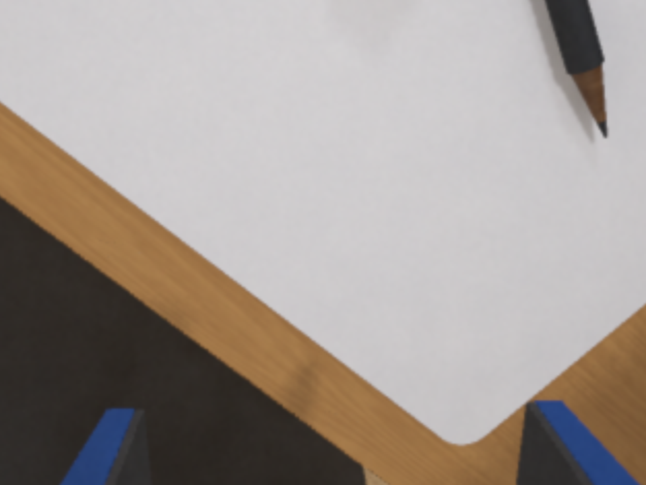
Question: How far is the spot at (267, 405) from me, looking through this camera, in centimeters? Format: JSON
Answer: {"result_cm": 75.3}

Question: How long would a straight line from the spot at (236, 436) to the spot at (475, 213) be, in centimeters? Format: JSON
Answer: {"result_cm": 46.9}

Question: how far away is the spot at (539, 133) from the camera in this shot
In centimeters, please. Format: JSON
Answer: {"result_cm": 27.6}

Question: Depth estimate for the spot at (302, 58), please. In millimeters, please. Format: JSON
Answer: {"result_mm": 255}

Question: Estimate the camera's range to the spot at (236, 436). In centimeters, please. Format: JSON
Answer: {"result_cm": 65.5}

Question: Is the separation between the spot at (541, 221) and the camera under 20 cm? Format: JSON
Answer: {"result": false}

